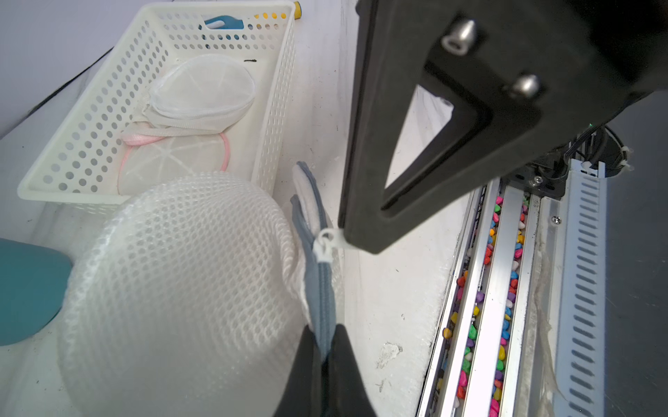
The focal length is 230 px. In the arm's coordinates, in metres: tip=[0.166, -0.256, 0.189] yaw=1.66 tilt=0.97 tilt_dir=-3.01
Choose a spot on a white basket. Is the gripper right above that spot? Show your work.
White basket: at (279, 108)
Where the gripper would land: (339, 341)
Gap right in the picture: about -0.074 m
Gap up in the picture: about 0.270 m
Picture right, in the arm's axes = (cos(yaw), sin(yaw)) = (cos(1.66), sin(1.66)) = (-0.089, 0.996)
Picture up, in the arm's axes = (-sin(yaw), cos(yaw)) = (-0.996, -0.089)
Move = gap right * picture right + gap up * picture up = -0.074 * (-0.089, 0.996) + 0.270 * (-0.996, -0.089) = (-0.262, -0.098) m
Goal = tip + move = (0.166, -0.256) + (-0.262, -0.098) = (-0.096, -0.354) m
Length of the move = sqrt((-0.262)^2 + (-0.098)^2) = 0.280 m
Lined up (within 0.02 m)? 0.280 >= 0.02, so no
